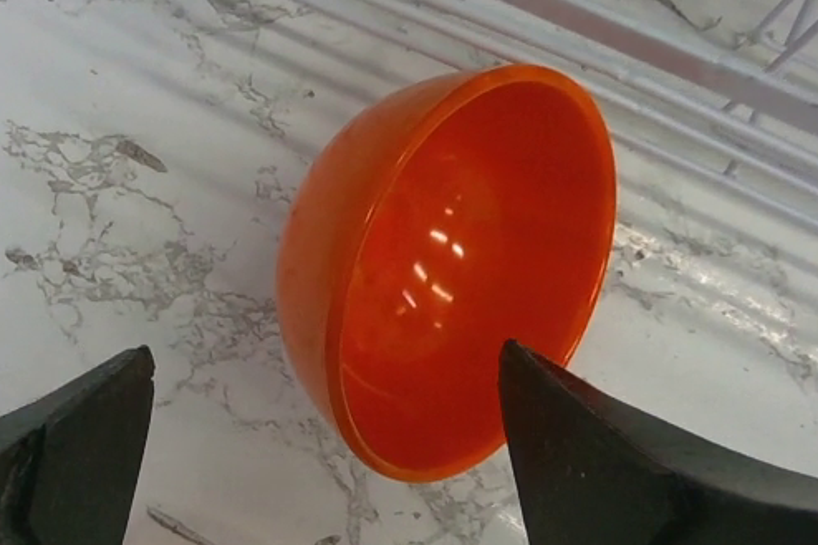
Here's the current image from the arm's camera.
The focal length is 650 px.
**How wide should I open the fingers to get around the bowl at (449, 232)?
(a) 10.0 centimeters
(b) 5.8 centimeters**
(a) 10.0 centimeters

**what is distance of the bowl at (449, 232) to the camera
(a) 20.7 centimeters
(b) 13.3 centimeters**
(a) 20.7 centimeters

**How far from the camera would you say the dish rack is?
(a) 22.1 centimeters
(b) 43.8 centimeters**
(a) 22.1 centimeters

